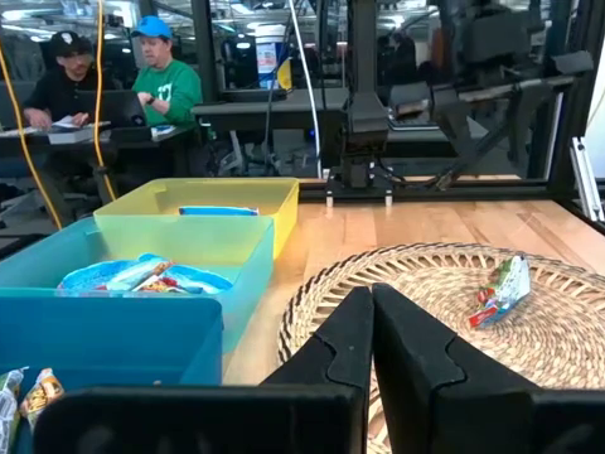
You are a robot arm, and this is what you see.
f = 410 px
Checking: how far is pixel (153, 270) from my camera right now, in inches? 18.8
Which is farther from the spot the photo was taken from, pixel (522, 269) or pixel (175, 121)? pixel (175, 121)
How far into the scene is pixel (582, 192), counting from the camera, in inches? 25.5
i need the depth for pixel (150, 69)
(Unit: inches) 91.1
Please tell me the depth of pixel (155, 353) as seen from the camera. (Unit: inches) 14.2
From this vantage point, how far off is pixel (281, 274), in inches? 20.3
